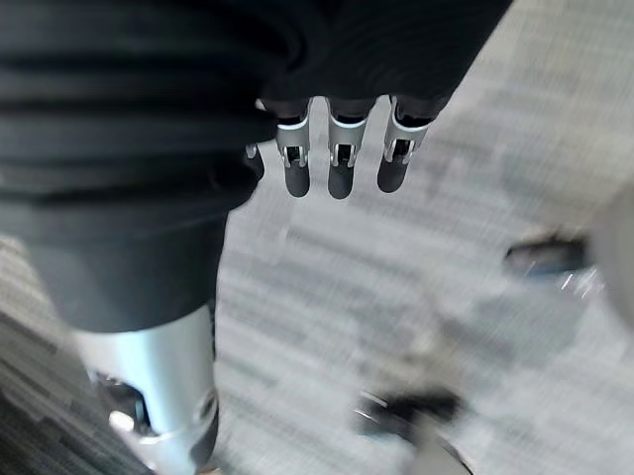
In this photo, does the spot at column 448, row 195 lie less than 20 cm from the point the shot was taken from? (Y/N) N.
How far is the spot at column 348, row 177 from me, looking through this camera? Approx. 18.4 cm.
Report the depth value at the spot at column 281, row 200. Approx. 57.5 cm.
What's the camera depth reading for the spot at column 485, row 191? Approx. 47.4 cm.
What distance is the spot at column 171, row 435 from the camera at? Approx. 6.8 cm.
